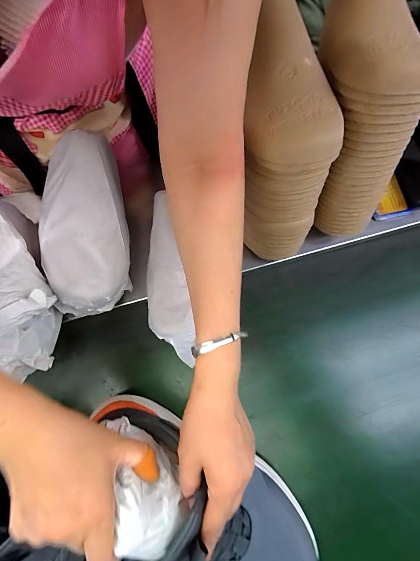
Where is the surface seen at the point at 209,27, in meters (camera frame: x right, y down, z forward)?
(-0.001, -0.179, 0.205)

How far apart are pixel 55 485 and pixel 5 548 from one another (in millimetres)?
120

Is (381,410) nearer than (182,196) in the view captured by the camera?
No

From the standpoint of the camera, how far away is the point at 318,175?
289 millimetres

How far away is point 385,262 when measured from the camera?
469mm

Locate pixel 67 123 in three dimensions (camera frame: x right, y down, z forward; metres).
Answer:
(-0.175, -0.192, 0.354)

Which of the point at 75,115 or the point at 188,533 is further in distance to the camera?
the point at 75,115

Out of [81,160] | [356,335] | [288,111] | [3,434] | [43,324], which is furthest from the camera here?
[356,335]

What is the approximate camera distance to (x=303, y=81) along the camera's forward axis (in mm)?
271

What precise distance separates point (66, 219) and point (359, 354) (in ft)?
1.45

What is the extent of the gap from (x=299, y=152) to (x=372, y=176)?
0.12 m

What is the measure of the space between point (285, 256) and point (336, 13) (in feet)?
0.88

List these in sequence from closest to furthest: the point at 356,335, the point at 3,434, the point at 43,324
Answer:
the point at 3,434 < the point at 43,324 < the point at 356,335

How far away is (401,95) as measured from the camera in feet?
0.82

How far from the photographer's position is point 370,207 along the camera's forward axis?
363 millimetres

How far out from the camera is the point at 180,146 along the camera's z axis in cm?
25.2

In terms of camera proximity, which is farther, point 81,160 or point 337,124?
point 81,160

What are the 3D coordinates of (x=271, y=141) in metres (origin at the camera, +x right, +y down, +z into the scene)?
(0.059, -0.132, 0.275)

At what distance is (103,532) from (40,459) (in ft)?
0.24

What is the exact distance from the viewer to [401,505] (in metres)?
0.37

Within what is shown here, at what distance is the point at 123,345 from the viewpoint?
0.45 meters

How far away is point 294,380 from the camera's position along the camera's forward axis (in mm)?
499

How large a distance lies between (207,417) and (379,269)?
381mm
